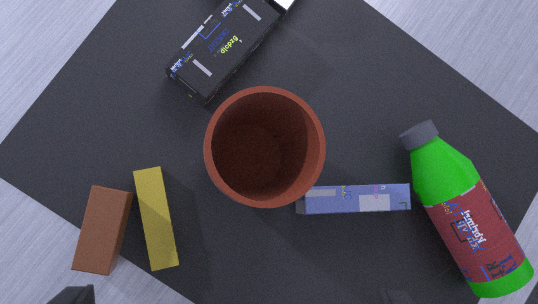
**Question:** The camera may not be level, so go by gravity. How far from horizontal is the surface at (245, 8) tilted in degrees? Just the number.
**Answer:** 0

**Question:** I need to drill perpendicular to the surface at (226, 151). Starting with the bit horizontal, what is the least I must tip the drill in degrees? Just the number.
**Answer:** 90

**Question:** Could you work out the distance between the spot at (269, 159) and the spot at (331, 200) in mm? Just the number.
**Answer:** 61

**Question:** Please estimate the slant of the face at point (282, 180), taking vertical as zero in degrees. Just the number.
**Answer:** 11

